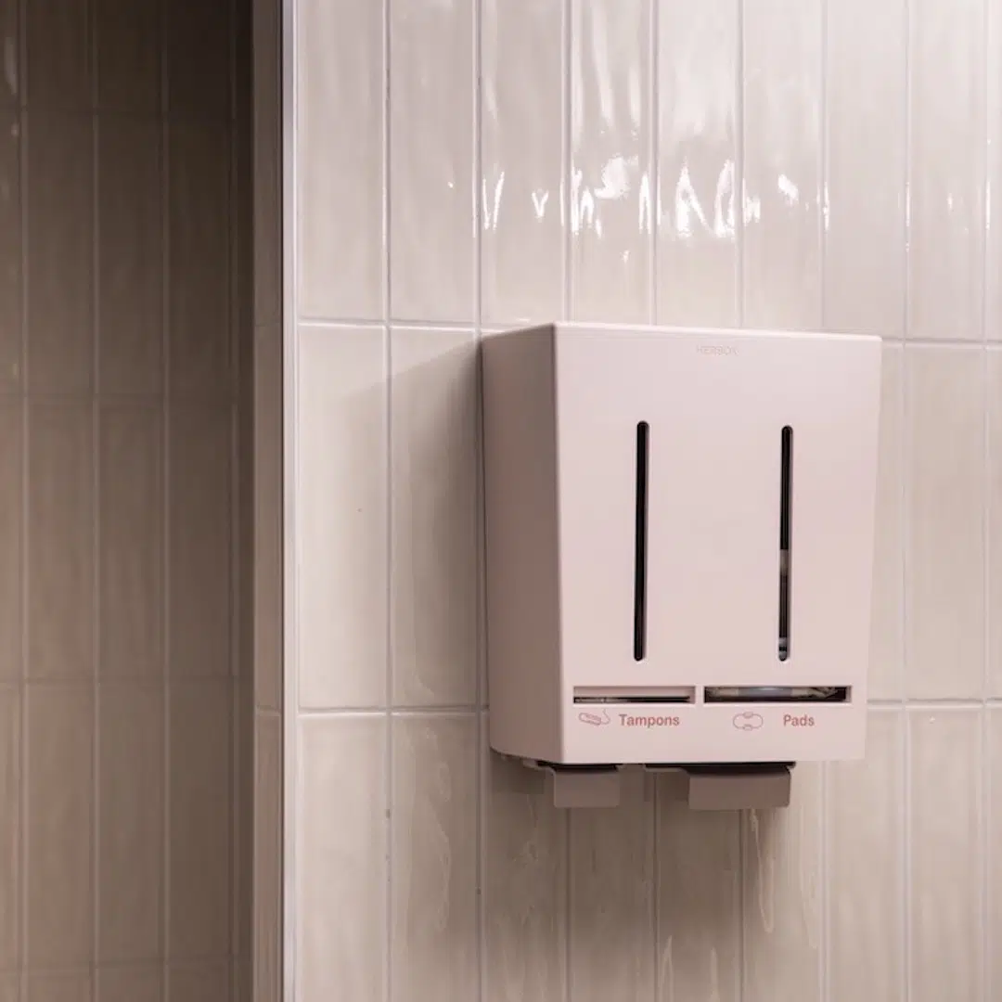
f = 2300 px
Q1. From this vantage point, how far off is the vertical dispenser slot at [641, 543] (m)?
A1. 1.67 meters

Q2. Checking: how far is the white ceramic tile at [341, 516] from my camera right now (m)?
A2. 1.72 meters

Q3. The white ceramic tile at [341, 516] to the wall-mounted dispenser at [679, 553], how far (m)?
A3. 0.26 meters

Q4. Could you estimate how far the surface at [571, 107] is from the camera (m)?
A4. 1.77 meters

Q5. Depth estimate for the wall-mounted dispenser at [679, 553], please. Give it in m.
A5. 1.67 meters

Q6. The vertical dispenser slot at [641, 543] to the surface at [112, 424], how far (m)?
A6. 0.52 meters

